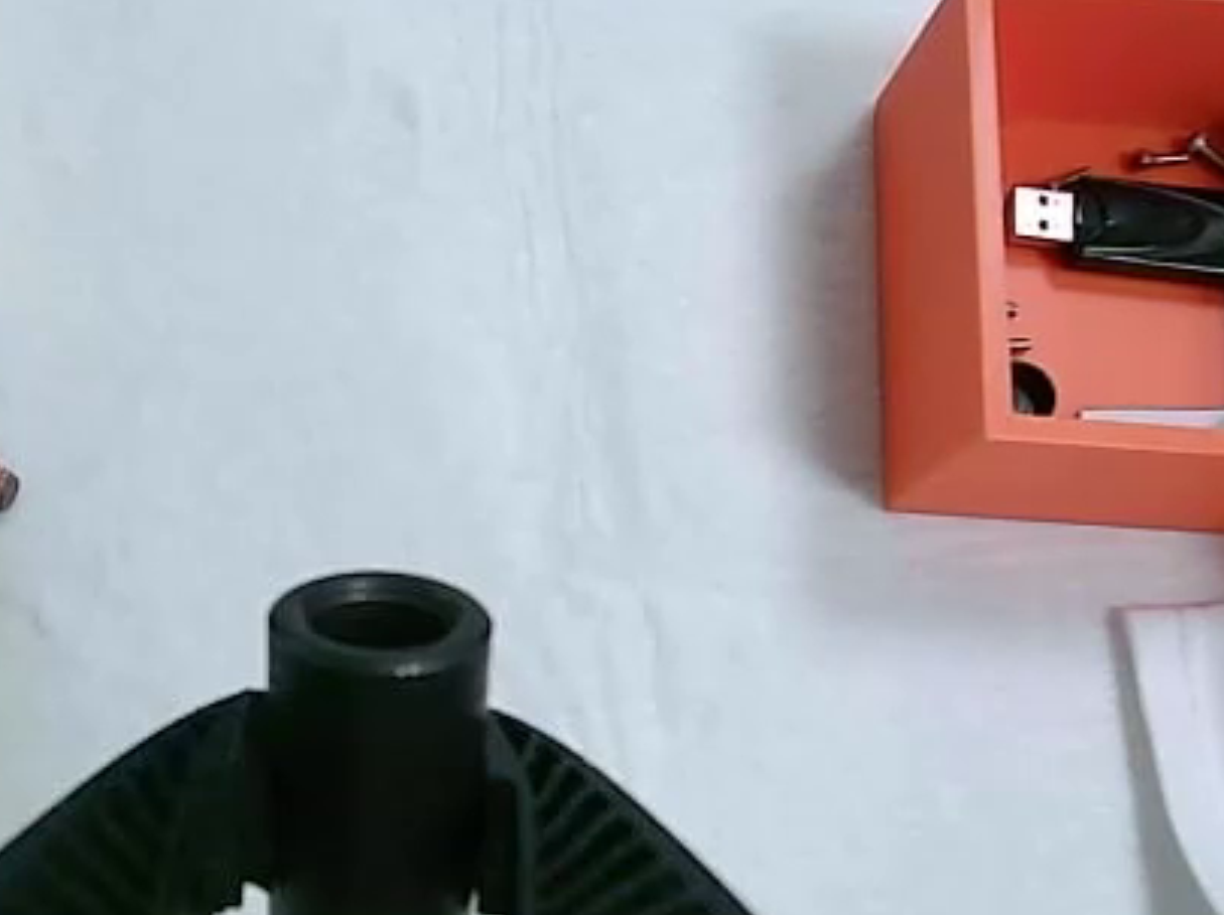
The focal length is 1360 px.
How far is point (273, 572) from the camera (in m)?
0.291
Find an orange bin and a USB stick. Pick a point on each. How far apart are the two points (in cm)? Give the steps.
Orange bin: at (926, 282), depth ≈ 28.4 cm
USB stick: at (1146, 224), depth ≈ 30.2 cm
Difference in the image plane ≈ 5.7 cm
Depth difference = 30.2 − 28.4 = 1.8 cm
Straight-line distance = √(difference in the image plane² + depth difference²) = √(5.7² + 1.8²) = 6.0 cm
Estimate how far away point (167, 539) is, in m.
0.292
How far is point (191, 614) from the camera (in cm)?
28.8
